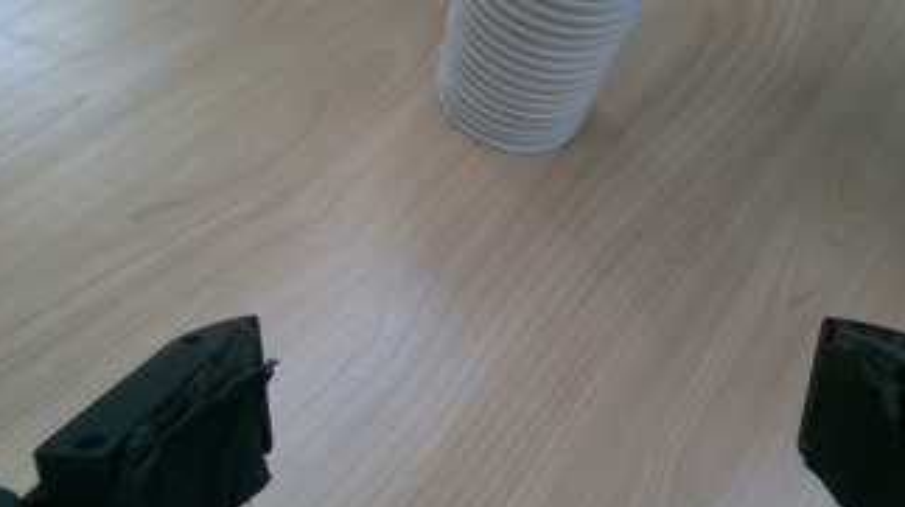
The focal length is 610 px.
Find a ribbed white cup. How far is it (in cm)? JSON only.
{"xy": [528, 54], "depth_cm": 23.4}
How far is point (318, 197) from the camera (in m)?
0.25
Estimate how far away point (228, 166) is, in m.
0.24
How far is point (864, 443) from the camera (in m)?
0.07
